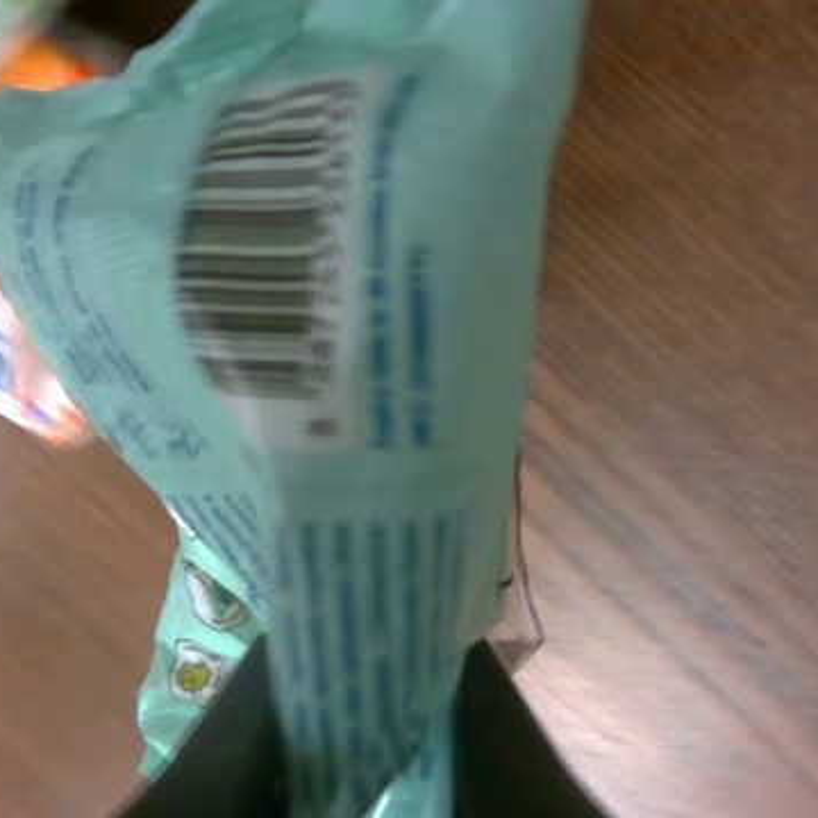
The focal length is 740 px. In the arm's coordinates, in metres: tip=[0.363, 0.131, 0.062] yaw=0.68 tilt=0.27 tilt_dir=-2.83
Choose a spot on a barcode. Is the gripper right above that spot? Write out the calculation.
Barcode: at (246, 348)
Spot straight below the gripper: (357, 677)
Error right in the image ≈ -0.006 m
Error up in the image ≈ 0.047 m
Image right, in the arm's axes = (cos(yaw), sin(yaw)) = (cos(0.68), sin(0.68)) = (0.778, 0.629)
Image up, in the arm's axes = (-sin(yaw), cos(yaw)) = (-0.629, 0.778)
Move = error right · image right + error up · image up = -0.006 · (0.778, 0.629) + 0.047 · (-0.629, 0.778) = (-0.034, 0.033) m
New position = tip + move = (0.363, 0.131) + (-0.034, 0.033) = (0.329, 0.164) m
Distance to move = √((-0.034)² + 0.033²) = 0.047 m
Lined up (within 0.02 m)? 0.047 ≥ 0.02, so no
